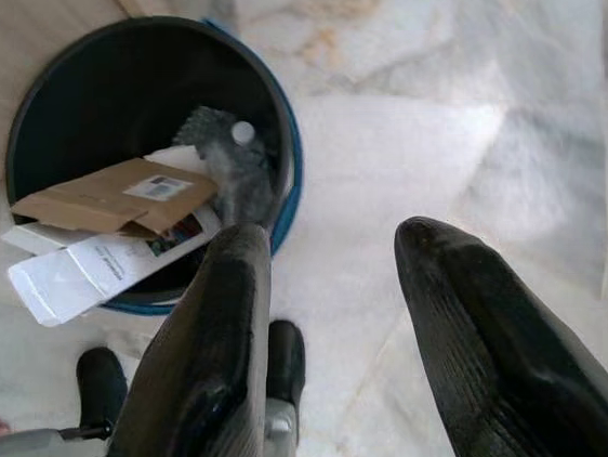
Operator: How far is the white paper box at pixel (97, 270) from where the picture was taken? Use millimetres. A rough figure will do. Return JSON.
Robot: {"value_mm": 412}
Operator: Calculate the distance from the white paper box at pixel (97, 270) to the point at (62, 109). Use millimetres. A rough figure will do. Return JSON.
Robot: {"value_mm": 193}
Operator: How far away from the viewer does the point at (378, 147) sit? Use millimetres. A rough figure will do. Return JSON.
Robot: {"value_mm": 685}
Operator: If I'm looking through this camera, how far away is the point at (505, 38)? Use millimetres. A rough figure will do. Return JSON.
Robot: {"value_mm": 690}
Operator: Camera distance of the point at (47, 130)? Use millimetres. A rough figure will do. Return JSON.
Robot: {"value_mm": 463}
